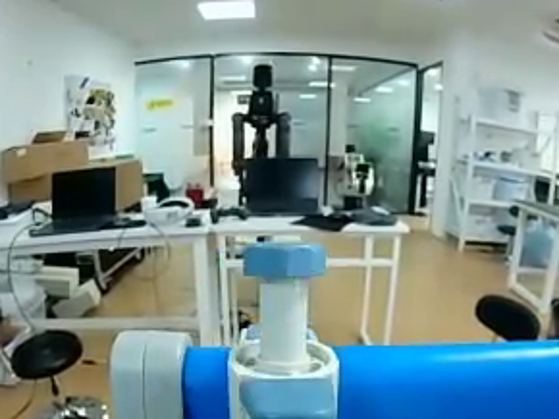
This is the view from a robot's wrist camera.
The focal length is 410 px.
Say how far the point at 33,26 is from the blue stand at 517,414. -> 3.93 m
What's the camera's distance to the blue stand at 517,414? -> 0.10 m
What's the distance from my viewpoint to the point at 486,182? -> 4.06 m
Estimate how far from the lens the point at 193,95 is. -> 5.53 m
Need the closer of the point at 438,304 and the point at 83,400 to the camera. -> the point at 83,400
Is the camera closer to the point at 33,26 than to the point at 149,83? Write 1 for yes and 0 for no. -> 1
Q: distance between the point at 486,182 and the point at 149,83? -> 4.51 m
